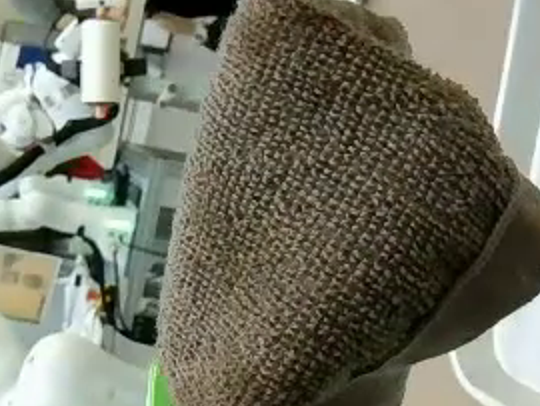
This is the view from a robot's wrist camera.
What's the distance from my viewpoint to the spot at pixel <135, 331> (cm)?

The camera sees the spot at pixel <135, 331> at a depth of 240.1 cm.

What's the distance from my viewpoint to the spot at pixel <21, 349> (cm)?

The camera sees the spot at pixel <21, 349> at a depth of 91.7 cm.

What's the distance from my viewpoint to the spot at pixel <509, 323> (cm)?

The camera sees the spot at pixel <509, 323> at a depth of 43.3 cm.

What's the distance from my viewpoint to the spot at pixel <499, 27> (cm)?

The camera sees the spot at pixel <499, 27> at a depth of 49.5 cm.

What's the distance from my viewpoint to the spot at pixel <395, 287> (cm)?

The camera sees the spot at pixel <395, 287> at a depth of 10.4 cm.

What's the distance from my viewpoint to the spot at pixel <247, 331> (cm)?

The camera sees the spot at pixel <247, 331> at a depth of 10.9 cm.

